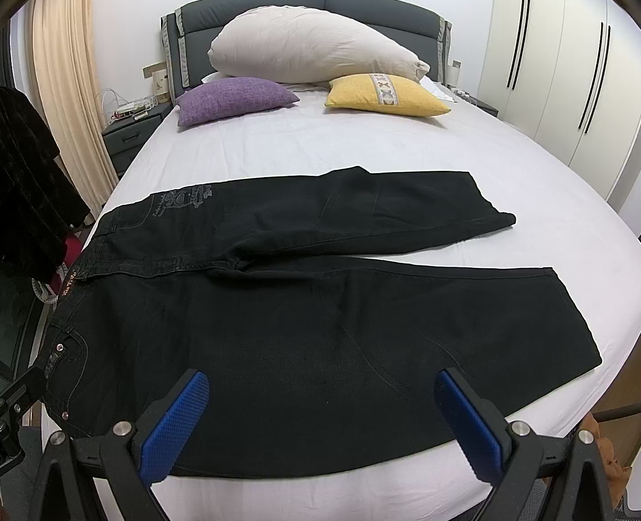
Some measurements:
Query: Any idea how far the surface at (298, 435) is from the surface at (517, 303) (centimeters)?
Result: about 31.9 cm
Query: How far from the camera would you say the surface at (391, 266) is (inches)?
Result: about 13.1 in
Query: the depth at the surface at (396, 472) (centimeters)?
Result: about 17.8 cm
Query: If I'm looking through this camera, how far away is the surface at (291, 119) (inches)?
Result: about 31.2 in
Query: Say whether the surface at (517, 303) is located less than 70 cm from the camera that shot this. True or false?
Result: true
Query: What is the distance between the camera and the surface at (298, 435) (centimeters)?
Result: about 19.6 cm
